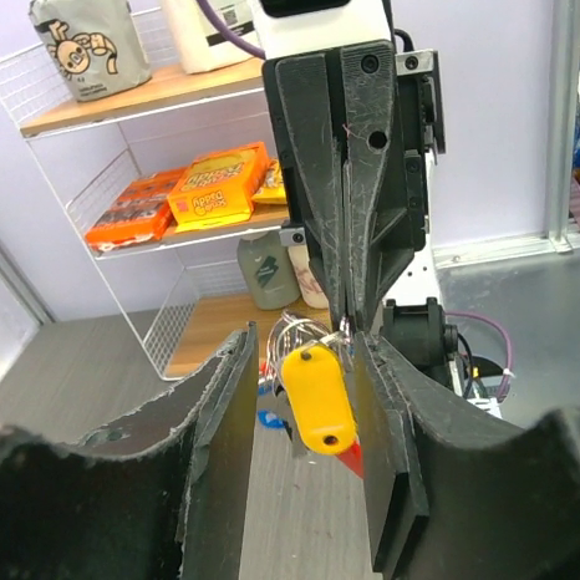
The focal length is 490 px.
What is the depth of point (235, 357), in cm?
11.7
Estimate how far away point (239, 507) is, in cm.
10.8
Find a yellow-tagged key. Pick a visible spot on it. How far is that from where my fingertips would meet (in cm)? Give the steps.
Where the fingertips would meet: pixel (308, 343), depth ≈ 14.9 cm
Yellow-tagged key: pixel (311, 371), depth ≈ 17.3 cm
Ahead = object depth - fingertip depth = 17.3 - 14.9 = 2.4 cm
Right of the fingertips ≈ 0.0 cm
Down from the fingertips ≈ 1.3 cm
Total distance = √(ahead² + right² + down²) = √(2.4² + 0.0² + 1.3²) = 2.7 cm
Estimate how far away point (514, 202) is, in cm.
80.1
